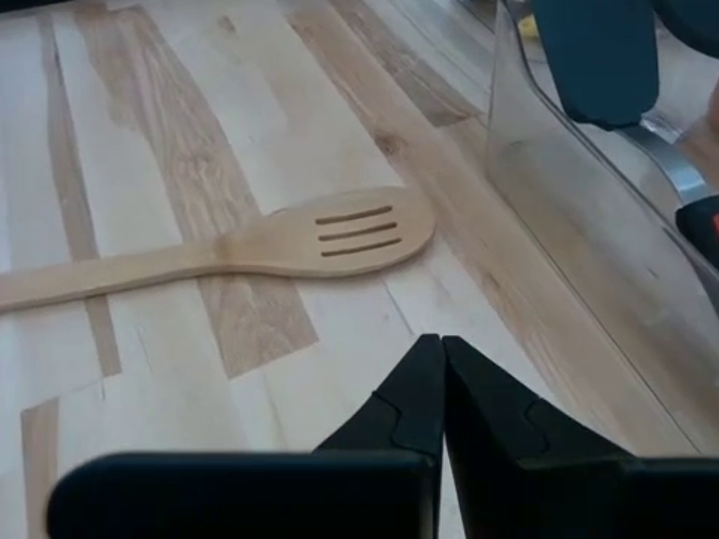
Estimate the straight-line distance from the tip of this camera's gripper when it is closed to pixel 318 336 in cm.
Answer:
14.3

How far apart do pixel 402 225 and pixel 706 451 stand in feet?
0.599

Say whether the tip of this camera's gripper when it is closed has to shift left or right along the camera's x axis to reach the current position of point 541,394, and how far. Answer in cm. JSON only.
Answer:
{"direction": "right", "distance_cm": 6.6}

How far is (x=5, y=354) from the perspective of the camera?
0.246m

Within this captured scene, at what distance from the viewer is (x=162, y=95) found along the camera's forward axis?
1.194 ft

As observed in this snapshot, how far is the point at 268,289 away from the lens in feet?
0.861

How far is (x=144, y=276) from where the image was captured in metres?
0.265

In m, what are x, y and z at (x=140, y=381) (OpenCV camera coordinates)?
(-0.102, 0.052, 0.235)

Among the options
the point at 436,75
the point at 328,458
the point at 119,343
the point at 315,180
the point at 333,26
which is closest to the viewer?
the point at 328,458

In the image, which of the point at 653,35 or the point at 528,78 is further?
the point at 653,35

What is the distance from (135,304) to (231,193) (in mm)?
86

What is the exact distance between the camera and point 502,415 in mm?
66

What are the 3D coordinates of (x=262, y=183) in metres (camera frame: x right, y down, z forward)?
(-0.059, -0.053, 0.308)

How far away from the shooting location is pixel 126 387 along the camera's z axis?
23.4 centimetres

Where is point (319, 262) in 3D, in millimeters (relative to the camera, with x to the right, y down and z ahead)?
(-21, -4, 266)

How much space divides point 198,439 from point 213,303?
0.070m

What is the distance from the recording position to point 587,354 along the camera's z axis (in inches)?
9.17

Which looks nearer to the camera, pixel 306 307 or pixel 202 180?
pixel 306 307

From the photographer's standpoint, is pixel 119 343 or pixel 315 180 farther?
pixel 315 180

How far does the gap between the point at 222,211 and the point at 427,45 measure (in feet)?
0.737

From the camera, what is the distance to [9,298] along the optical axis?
26.2 centimetres

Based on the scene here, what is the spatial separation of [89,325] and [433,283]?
176 mm

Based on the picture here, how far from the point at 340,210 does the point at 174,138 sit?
0.133 meters

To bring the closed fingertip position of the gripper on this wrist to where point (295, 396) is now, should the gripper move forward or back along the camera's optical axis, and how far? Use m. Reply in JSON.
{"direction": "forward", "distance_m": 0.120}

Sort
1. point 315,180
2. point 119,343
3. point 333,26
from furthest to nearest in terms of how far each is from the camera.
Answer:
point 333,26 → point 315,180 → point 119,343

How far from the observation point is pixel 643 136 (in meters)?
0.235

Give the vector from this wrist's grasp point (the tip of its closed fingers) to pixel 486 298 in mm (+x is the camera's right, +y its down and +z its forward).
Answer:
(48, -3, 146)
